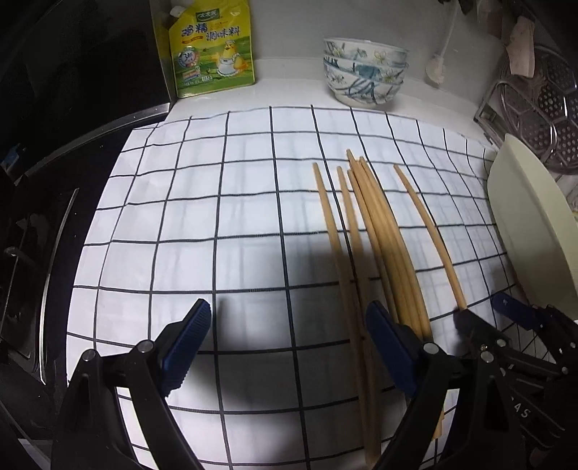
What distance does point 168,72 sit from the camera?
0.213 m

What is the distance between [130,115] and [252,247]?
0.309 meters

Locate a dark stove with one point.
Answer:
(43, 180)

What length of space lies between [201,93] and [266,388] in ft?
1.222

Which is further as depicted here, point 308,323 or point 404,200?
point 404,200

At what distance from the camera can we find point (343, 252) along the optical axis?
0.498 feet

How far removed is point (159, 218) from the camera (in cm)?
15.5

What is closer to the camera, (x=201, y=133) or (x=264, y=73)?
(x=201, y=133)

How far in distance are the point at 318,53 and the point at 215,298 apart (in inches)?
15.08

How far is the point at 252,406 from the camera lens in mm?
101

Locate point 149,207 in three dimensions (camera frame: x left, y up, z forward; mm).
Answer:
(118, 30, 158)

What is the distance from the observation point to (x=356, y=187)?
0.587 ft

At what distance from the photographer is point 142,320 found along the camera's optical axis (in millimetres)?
118

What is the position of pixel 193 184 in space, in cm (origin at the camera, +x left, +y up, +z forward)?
(8.1, 4.9, 17.2)

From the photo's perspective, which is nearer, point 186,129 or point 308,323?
point 308,323

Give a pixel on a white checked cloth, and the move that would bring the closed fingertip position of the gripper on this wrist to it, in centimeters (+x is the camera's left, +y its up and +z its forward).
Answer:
(216,216), offset (5.4, 5.4, 2.9)

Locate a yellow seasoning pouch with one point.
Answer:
[211,50]

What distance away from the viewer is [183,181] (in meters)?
0.173

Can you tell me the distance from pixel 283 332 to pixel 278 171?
0.128 m

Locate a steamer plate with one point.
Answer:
(530,108)

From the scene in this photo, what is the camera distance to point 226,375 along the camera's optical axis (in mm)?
109
